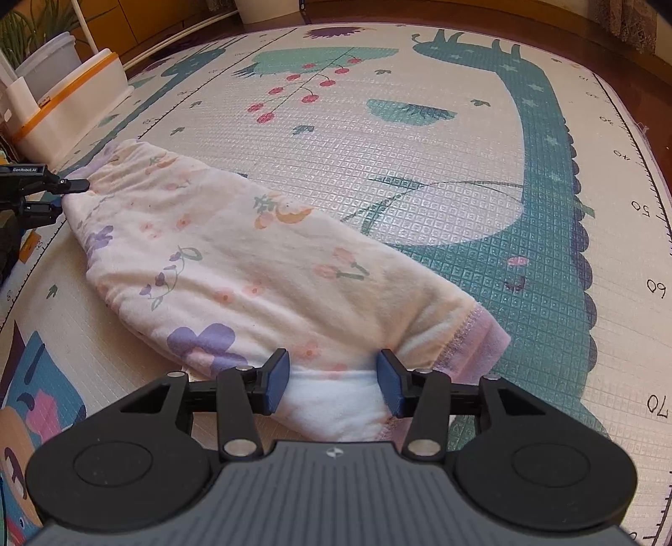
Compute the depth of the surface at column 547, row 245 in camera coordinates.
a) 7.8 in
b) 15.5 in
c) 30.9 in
a) 7.8 in

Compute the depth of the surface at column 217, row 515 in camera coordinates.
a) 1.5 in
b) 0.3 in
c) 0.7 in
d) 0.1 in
a) 1.5 in

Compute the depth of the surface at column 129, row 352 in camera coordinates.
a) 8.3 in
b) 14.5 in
a) 8.3 in

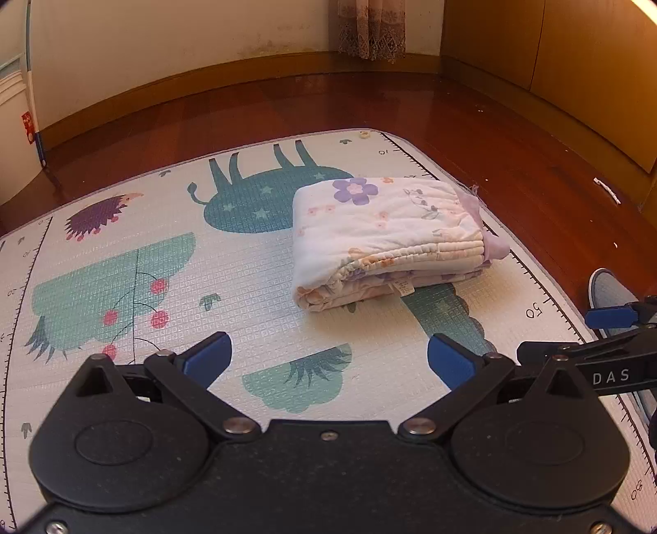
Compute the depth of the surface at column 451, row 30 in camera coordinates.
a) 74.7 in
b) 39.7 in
b) 39.7 in

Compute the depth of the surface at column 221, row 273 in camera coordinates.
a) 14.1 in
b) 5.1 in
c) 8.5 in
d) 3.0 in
a) 14.1 in

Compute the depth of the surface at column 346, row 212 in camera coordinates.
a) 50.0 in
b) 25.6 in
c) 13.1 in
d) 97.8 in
c) 13.1 in

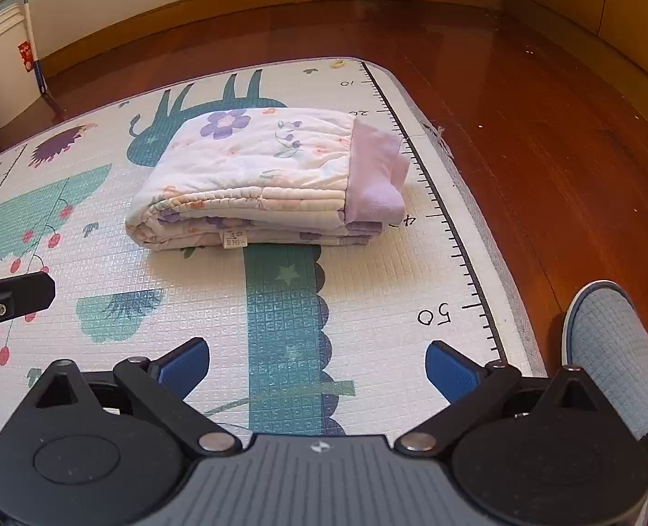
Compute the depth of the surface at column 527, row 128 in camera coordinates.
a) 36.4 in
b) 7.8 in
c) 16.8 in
c) 16.8 in

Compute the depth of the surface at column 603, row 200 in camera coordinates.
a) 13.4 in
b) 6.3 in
a) 13.4 in

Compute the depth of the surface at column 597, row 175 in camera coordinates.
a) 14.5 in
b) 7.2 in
a) 14.5 in

